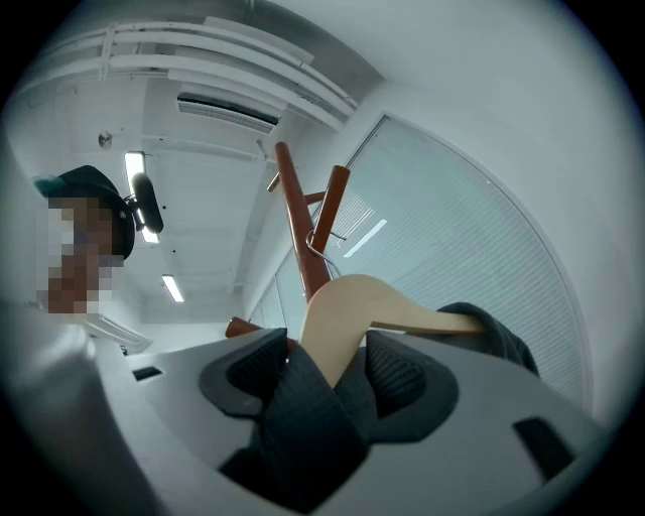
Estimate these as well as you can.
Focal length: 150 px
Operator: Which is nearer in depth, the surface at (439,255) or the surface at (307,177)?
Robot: The surface at (439,255), I think.
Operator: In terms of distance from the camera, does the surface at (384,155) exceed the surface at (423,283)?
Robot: yep
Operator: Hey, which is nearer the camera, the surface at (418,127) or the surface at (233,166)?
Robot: The surface at (418,127) is closest.
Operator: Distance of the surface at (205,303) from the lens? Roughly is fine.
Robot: Approximately 279 centimeters.
